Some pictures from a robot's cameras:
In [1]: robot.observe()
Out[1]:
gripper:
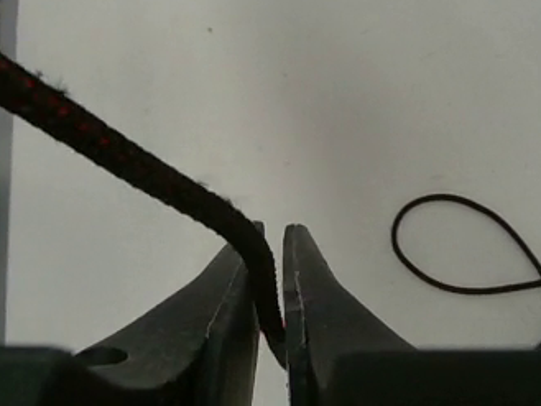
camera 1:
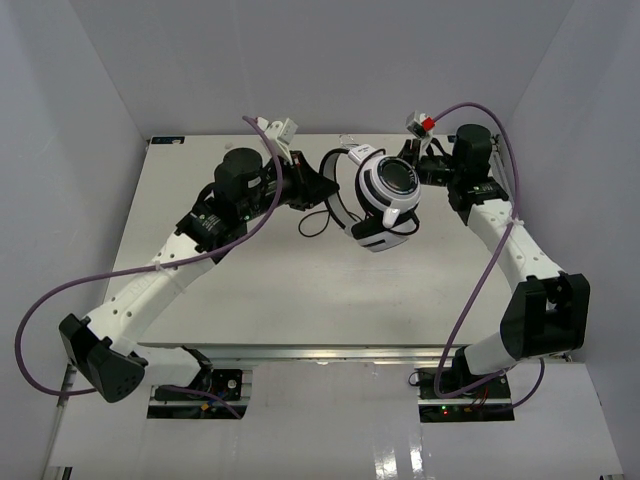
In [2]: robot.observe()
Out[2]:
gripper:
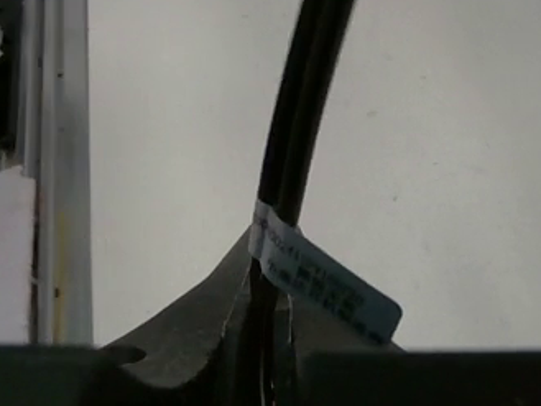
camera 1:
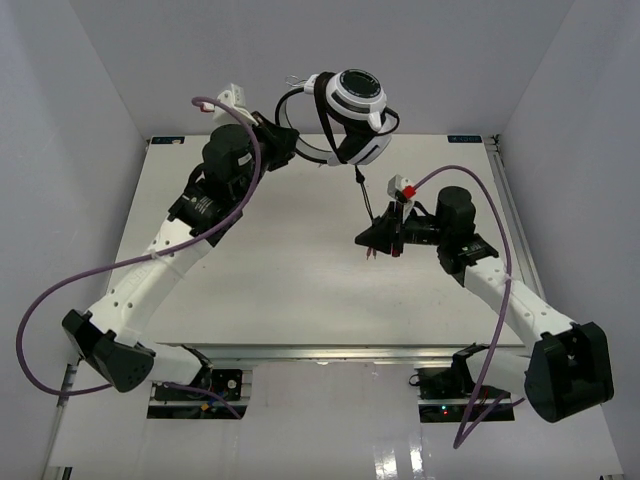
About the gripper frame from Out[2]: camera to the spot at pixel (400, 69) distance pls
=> It's roughly 43.8 cm from the lens.
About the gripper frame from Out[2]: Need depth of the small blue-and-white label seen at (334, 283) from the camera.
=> About 10.5 cm from the camera.
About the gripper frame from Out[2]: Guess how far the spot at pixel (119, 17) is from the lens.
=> I'd estimate 53.9 cm.
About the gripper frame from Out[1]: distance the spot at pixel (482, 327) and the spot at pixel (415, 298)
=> Estimated: 4.8 cm.
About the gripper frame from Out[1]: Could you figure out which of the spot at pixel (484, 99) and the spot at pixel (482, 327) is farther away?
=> Farther: the spot at pixel (484, 99)
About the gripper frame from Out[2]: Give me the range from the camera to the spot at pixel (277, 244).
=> 11.2 cm or so.
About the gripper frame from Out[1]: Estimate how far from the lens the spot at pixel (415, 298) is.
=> Looks like 43.7 cm.
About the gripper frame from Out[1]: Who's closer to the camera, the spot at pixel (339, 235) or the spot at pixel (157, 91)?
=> The spot at pixel (339, 235), it seems.
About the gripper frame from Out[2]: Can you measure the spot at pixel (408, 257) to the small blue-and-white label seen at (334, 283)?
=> About 27.8 cm.
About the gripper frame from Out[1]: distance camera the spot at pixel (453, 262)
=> Its depth is about 44.2 cm.
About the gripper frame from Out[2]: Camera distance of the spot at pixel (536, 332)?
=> The camera is 33.5 cm from the spot at pixel (536, 332).
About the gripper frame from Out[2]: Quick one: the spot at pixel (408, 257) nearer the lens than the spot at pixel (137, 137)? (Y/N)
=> Y
